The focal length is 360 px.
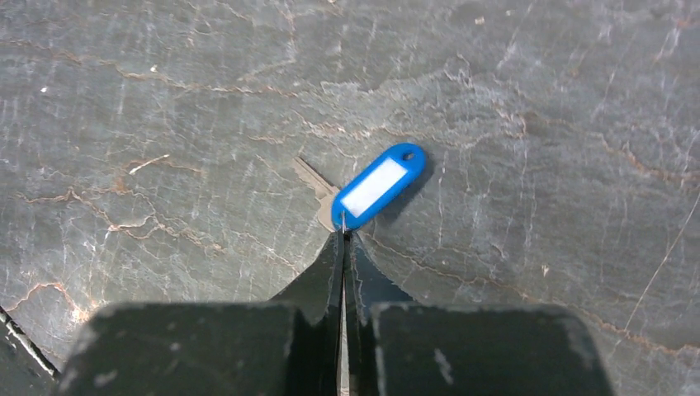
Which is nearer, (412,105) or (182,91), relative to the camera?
(412,105)

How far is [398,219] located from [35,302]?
0.268 m

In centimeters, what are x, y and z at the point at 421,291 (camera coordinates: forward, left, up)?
(15.9, -3.3, -4.1)

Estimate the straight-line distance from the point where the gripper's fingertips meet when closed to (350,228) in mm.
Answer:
12

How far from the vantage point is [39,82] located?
0.258 m

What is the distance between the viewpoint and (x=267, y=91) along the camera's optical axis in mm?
190

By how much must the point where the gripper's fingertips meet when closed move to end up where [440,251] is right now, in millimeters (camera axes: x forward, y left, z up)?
(7, -42, -6)

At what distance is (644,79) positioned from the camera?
13.3cm

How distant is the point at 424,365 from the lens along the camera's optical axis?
0.098 ft

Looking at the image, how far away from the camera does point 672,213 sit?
12.9 cm

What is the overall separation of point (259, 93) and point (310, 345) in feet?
0.560

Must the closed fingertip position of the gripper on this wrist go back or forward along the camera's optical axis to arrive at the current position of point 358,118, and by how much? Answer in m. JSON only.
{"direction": "forward", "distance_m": 0.022}

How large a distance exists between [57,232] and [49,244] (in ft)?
0.041

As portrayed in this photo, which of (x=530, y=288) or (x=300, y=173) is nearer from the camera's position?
(x=530, y=288)

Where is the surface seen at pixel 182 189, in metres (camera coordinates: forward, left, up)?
(0.208, 0.097, 0.006)

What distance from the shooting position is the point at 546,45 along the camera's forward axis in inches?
5.71

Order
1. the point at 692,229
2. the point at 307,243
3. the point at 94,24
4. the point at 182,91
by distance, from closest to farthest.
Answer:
1. the point at 692,229
2. the point at 307,243
3. the point at 182,91
4. the point at 94,24

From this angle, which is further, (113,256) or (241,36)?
(113,256)

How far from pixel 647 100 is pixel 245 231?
186 mm

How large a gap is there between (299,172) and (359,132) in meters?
0.037

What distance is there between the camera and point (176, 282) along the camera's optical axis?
0.680 ft

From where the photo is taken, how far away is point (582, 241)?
0.454 ft

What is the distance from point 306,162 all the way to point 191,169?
0.075m

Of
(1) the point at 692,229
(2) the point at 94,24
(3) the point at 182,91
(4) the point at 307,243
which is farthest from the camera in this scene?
(2) the point at 94,24

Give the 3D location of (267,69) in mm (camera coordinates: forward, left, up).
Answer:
(191, 44, 70)

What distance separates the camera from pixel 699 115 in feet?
0.418

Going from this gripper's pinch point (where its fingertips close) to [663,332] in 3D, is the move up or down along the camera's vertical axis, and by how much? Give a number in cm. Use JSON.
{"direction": "down", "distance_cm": 3.2}
